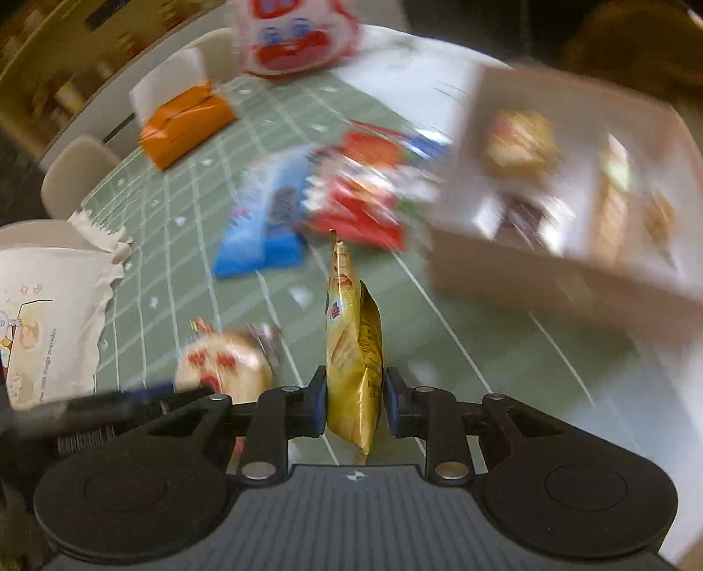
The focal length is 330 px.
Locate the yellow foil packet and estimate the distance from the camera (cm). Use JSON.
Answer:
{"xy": [353, 346], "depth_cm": 11.7}

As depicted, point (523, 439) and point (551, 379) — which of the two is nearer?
point (523, 439)

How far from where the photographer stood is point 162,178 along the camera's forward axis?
0.436 m

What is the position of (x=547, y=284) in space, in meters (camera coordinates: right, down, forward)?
(0.099, -0.007, 0.149)

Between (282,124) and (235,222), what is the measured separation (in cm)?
17.6

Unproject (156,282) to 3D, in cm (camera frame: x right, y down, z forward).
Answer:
(-21.9, -1.7, 31.6)

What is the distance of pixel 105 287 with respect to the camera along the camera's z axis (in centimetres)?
33.8

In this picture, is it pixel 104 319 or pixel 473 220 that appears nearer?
pixel 473 220

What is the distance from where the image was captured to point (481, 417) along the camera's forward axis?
0.270ft

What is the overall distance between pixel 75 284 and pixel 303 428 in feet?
1.387

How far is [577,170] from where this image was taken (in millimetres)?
219

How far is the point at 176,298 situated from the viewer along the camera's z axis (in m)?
0.292

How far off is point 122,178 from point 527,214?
0.673m

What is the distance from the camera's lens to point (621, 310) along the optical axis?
0.134 metres

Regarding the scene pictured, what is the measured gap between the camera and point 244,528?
0.041 metres

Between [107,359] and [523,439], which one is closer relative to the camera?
[523,439]

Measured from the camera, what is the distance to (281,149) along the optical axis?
348 mm

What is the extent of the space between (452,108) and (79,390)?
538mm
